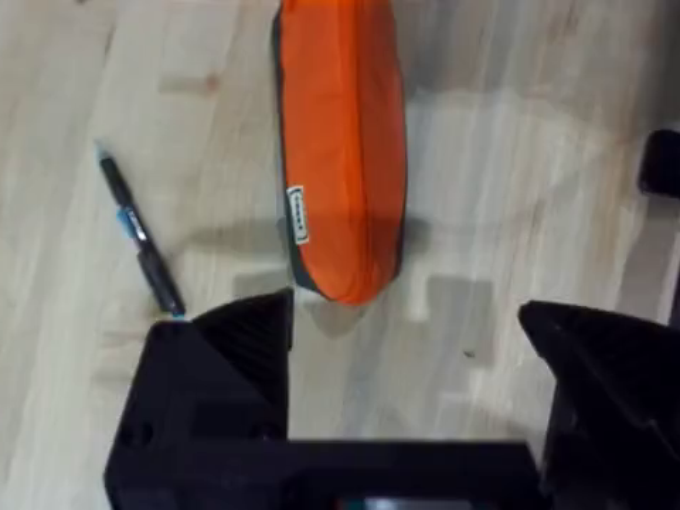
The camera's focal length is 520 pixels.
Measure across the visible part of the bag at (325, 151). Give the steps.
True size ≈ 7.7 cm
Edges: (281, 155), (403, 146)
Size in pixels = √((403 − 281)² + (155 − 146)²) = 122 px
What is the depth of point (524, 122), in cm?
37.3
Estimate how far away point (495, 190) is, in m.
0.374
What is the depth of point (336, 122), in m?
0.281
